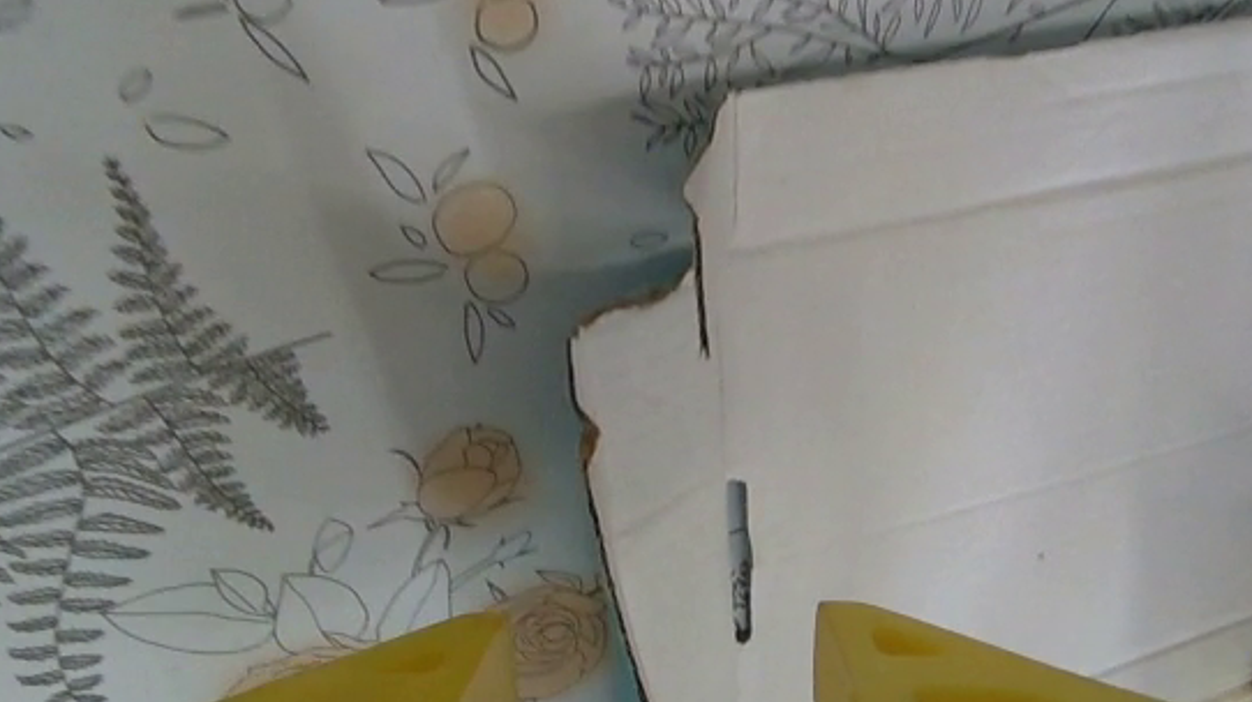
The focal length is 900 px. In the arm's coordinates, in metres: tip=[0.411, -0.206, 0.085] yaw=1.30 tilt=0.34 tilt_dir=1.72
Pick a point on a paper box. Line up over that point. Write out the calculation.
Paper box: pixel (1017, 340)
Going straight down, the gripper lands at: (540, 412)
Offset right in the image ≈ 0.096 m
Offset up in the image ≈ 0.001 m
Image right, in the arm's axes = (cos(yaw), sin(yaw)) = (cos(1.30), sin(1.30)) = (0.267, 0.964)
Image up, in the arm's axes = (-sin(yaw), cos(yaw)) = (-0.964, 0.267)
Move = offset right × image right + offset up × image up = 0.096 × (0.267, 0.964) + 0.001 × (-0.964, 0.267) = (0.025, 0.093) m
Target = tip + move = (0.411, -0.206) + (0.025, 0.093) = (0.436, -0.113) m
Distance to move = √(0.025² + 0.093²) = 0.096 m
Lined up before the move (within 0.02 m)? 0.096 ≥ 0.02, so no
